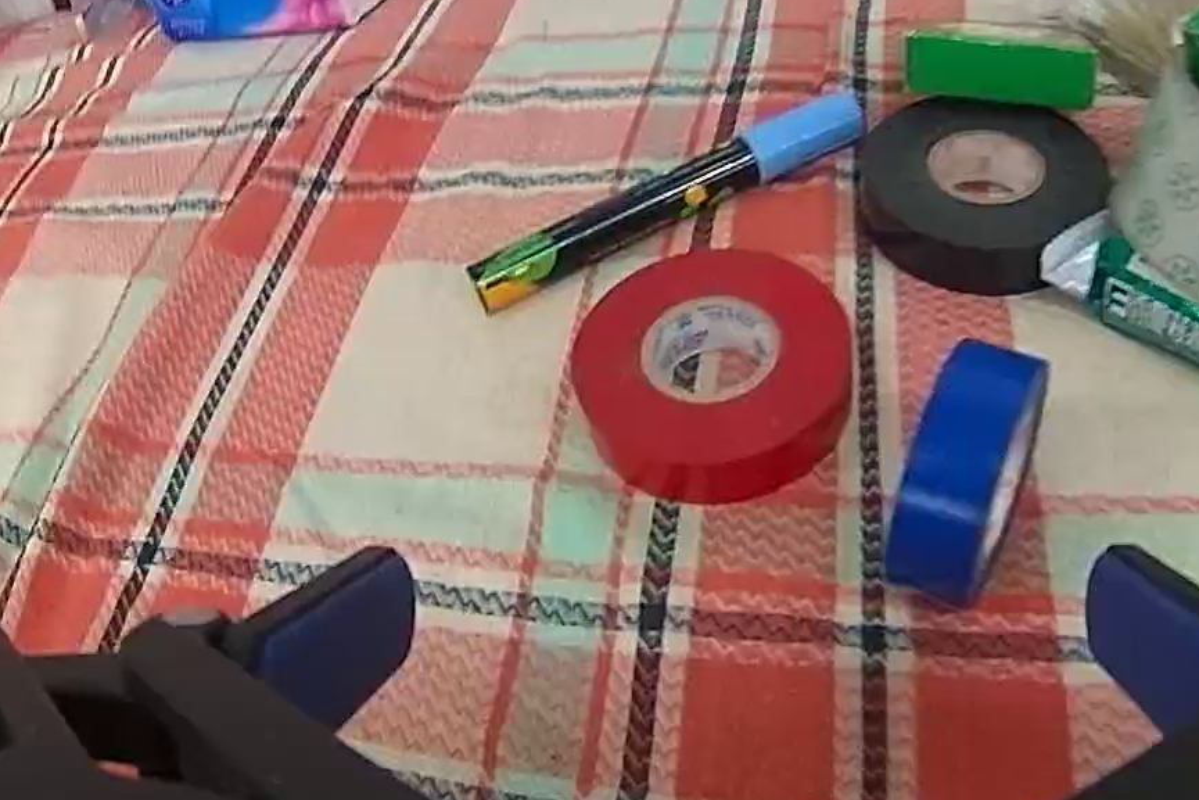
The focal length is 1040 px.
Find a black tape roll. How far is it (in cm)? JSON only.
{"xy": [984, 189], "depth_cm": 30.8}
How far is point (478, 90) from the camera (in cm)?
40.2
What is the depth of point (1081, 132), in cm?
32.1
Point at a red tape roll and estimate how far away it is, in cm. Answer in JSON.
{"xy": [715, 372], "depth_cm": 27.3}
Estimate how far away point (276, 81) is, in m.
0.438
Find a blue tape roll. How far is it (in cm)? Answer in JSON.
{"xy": [968, 469], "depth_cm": 19.9}
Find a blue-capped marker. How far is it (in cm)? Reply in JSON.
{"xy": [661, 200], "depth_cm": 32.3}
